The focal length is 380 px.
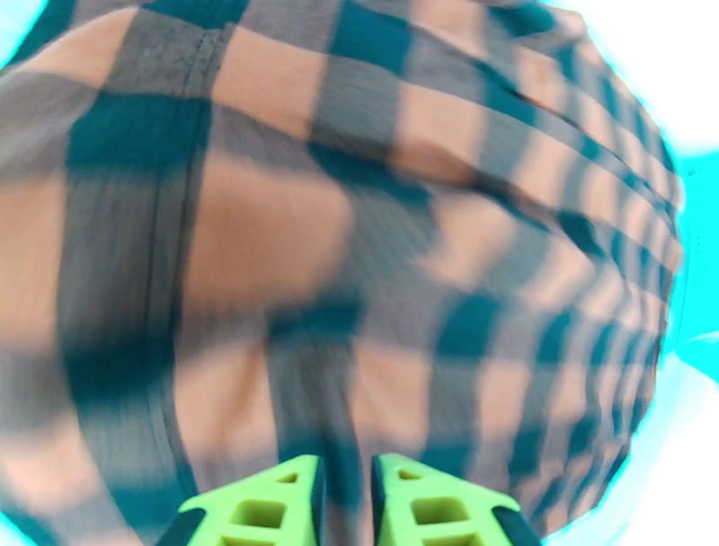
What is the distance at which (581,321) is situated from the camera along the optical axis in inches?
9.27

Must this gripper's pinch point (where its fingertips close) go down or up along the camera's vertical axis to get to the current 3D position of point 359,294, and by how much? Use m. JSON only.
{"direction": "up", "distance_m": 0.043}

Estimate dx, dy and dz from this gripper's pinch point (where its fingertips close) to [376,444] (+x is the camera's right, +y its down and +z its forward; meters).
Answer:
(0.010, 0.029, 0.077)

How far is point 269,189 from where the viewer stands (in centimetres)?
13.4

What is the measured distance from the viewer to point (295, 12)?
0.128 metres

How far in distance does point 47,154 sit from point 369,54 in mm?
140

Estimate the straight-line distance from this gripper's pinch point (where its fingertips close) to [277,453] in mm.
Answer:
70

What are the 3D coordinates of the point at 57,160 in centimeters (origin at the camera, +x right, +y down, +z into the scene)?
(-10.6, -4.4, 9.8)

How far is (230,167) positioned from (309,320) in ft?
0.215

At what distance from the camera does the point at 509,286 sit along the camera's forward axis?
0.635 feet

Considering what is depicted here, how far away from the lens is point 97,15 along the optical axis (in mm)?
92

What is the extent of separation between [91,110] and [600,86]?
35.8cm

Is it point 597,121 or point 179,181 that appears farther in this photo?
point 597,121

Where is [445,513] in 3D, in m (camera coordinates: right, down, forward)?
(0.021, 0.051, 0.069)

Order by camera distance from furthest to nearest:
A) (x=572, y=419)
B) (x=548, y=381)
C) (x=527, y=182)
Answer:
(x=572, y=419) → (x=548, y=381) → (x=527, y=182)

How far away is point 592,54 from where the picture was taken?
0.230m

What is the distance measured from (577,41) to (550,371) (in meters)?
0.269

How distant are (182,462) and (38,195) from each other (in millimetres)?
119

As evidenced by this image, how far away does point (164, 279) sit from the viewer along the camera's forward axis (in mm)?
122

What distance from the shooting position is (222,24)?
0.117 m

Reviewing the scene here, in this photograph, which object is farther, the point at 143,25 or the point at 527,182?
the point at 527,182

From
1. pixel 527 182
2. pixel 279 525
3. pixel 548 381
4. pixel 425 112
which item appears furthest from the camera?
pixel 548 381

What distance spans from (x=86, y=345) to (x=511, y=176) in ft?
0.708

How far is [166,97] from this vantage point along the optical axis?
0.114 m

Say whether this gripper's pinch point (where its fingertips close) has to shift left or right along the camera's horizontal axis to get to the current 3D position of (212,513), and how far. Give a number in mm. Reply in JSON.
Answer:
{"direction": "left", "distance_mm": 29}

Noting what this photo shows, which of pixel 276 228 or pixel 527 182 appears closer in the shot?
pixel 276 228

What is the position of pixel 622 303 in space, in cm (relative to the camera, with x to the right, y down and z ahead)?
(24.4, 1.9, 26.9)
